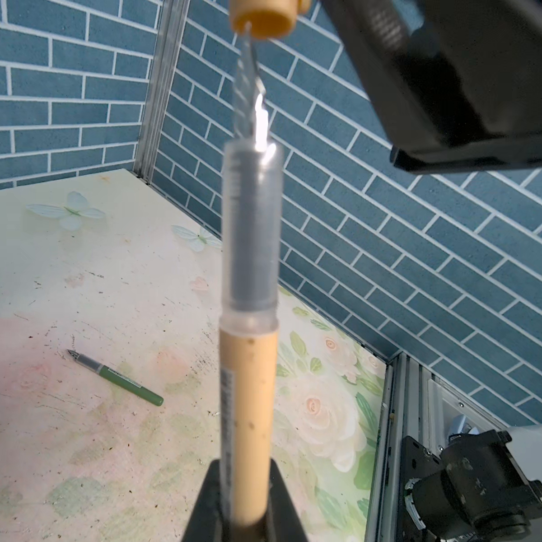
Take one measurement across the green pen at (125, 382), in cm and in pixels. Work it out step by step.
Physical size ≈ 12.4 cm
Edges: (68, 352), (162, 402)
Size in the image = √((162 − 68)² + (402 − 352)²) = 106 px
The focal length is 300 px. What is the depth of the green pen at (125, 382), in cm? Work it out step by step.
Depth = focal length × physical size / size in the image = 300 × 12.4 / 106 = 35.1 cm
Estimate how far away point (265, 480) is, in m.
0.07
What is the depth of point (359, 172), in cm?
55.1
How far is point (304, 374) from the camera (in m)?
0.50
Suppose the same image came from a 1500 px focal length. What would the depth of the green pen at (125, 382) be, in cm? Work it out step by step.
Depth = focal length × physical size / size in the image = 1500 × 12.4 / 106 = 175.5 cm
